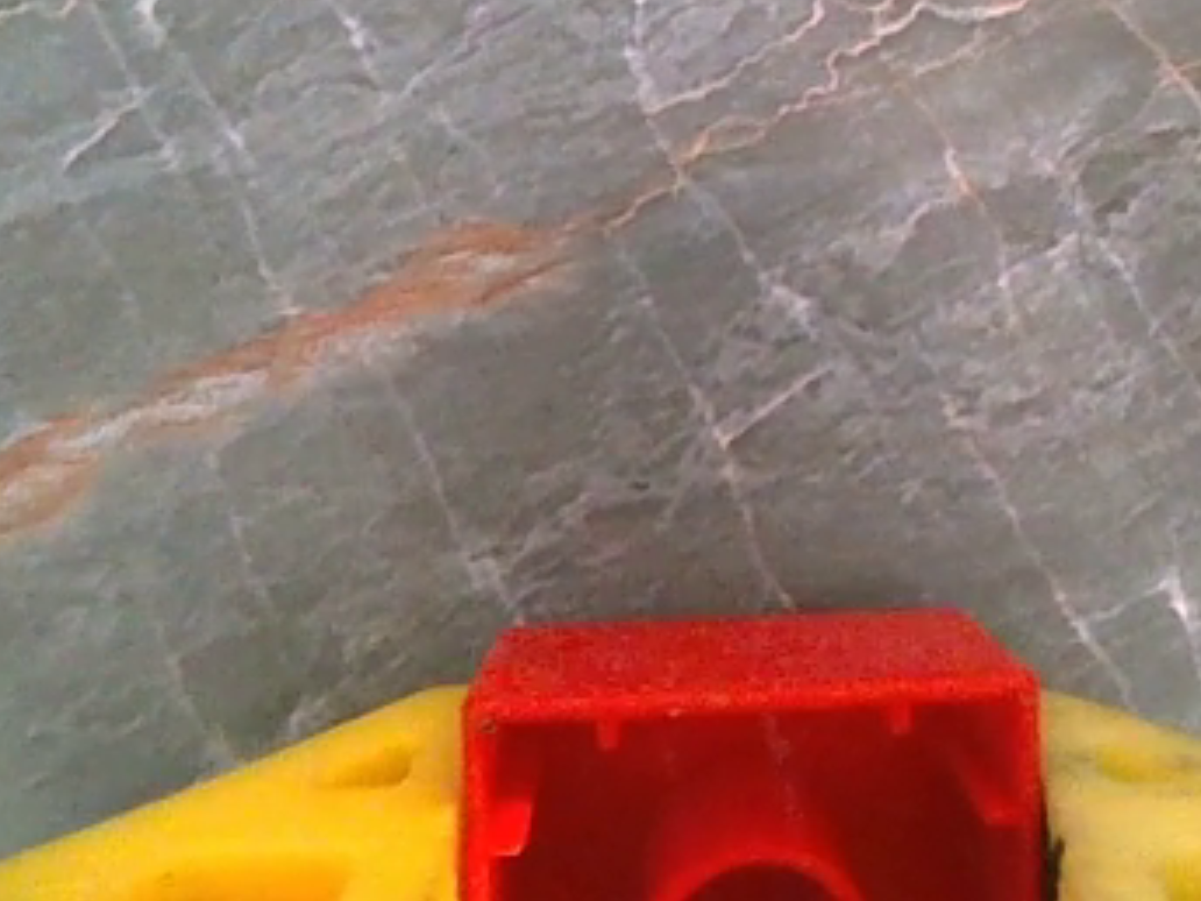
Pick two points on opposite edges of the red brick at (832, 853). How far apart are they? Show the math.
Physical size ~ 3.2 cm
Edge pixels: (462, 853), (1042, 853)
Size in pixels = 1042 - 462 = 580 px
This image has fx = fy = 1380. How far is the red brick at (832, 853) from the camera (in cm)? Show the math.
Depth = focal length * physical size / size in pixels = 1380 * 3.2 / 580 = 7.6 cm
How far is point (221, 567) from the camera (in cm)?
9.4
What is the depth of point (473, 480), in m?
0.10
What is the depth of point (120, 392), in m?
0.09
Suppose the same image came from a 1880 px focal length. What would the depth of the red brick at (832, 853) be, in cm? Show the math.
Depth = focal length * physical size / size in pixels = 1880 * 3.2 / 580 = 10.4 cm
